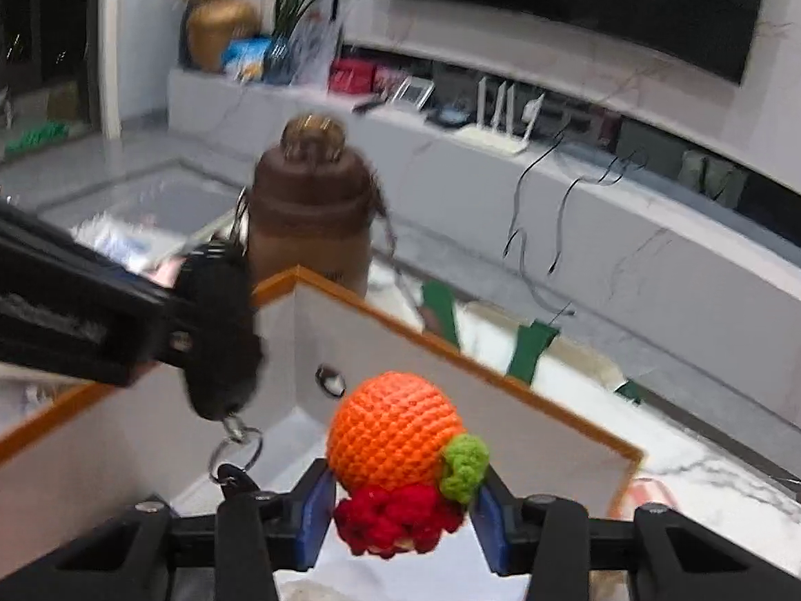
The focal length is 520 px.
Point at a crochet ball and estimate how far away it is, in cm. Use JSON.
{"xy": [391, 430], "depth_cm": 12.9}
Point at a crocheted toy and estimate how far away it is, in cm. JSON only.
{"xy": [410, 470], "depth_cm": 12.5}
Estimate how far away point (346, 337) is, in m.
0.30
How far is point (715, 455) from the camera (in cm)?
38.6
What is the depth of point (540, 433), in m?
0.25
